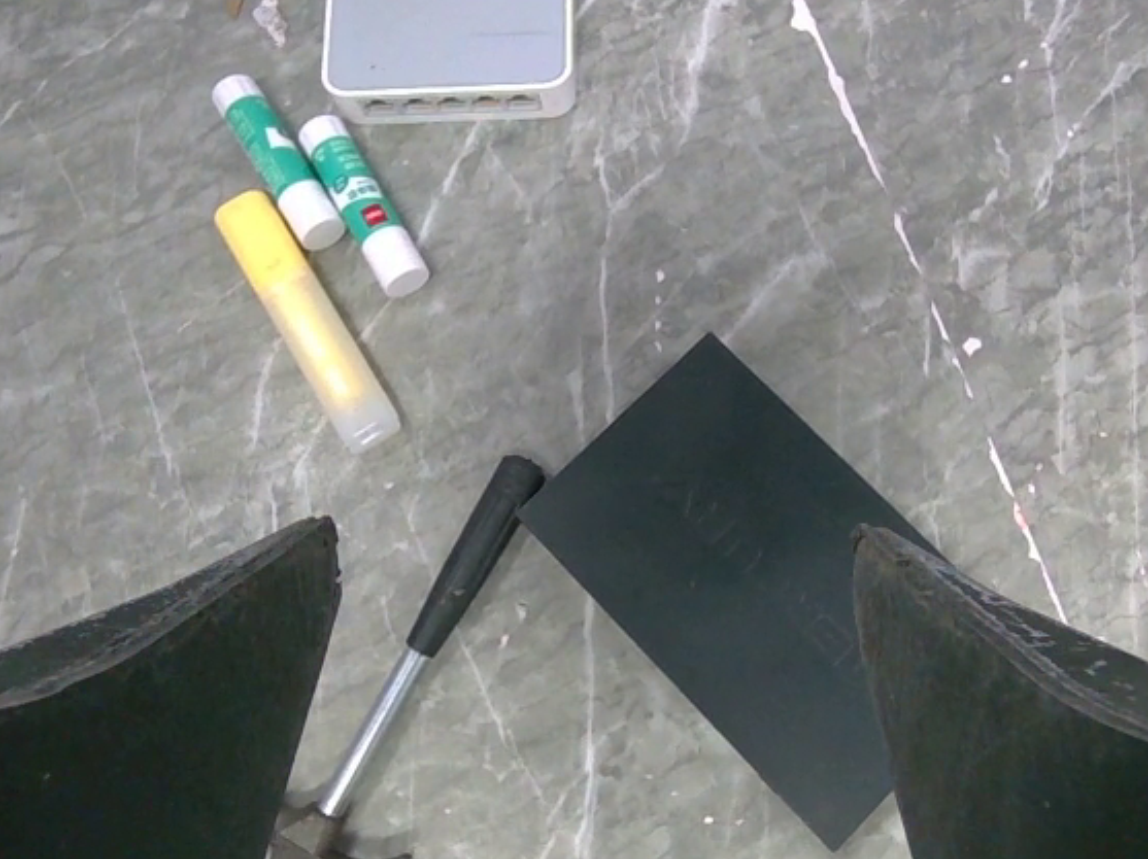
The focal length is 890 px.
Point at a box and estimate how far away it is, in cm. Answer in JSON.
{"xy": [452, 19], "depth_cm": 36.9}
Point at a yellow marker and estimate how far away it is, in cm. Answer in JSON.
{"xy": [250, 225], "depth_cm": 35.6}
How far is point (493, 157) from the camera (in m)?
0.379
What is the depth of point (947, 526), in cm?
34.1
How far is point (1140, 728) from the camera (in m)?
0.068
